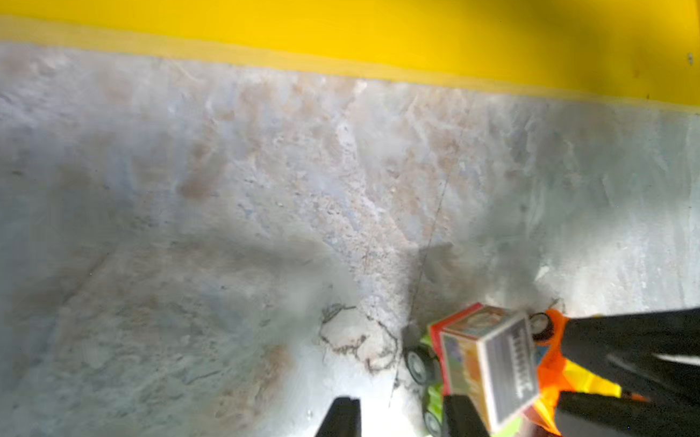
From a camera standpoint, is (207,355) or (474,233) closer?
(207,355)

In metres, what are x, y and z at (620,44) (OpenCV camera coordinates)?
(0.170, -0.103, 0.202)

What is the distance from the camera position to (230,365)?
0.390 ft

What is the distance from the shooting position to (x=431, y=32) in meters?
0.15

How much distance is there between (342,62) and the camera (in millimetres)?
129

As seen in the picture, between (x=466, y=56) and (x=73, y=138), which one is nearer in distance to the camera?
(x=73, y=138)

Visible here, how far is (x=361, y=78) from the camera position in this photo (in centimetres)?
14.2

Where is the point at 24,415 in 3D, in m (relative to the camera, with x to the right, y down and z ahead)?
(-0.078, 0.045, 0.102)

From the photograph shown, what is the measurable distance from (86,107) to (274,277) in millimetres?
68

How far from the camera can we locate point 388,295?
141mm

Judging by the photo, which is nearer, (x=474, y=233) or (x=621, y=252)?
(x=474, y=233)

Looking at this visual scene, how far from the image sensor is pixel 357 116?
0.14m

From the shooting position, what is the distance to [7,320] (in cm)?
10.1

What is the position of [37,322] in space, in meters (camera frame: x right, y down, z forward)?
(-0.077, 0.024, 0.103)

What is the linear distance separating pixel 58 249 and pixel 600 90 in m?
0.25

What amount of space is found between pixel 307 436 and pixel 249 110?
10.4cm

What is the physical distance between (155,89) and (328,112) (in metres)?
0.05

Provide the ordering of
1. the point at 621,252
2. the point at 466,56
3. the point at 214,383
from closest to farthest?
the point at 214,383 < the point at 466,56 < the point at 621,252

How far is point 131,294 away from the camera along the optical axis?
11.1 cm

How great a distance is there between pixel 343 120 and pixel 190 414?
0.331 feet

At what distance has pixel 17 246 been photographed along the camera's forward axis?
0.10 metres

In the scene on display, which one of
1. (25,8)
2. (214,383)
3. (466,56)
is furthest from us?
(466,56)

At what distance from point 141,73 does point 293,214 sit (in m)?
0.06
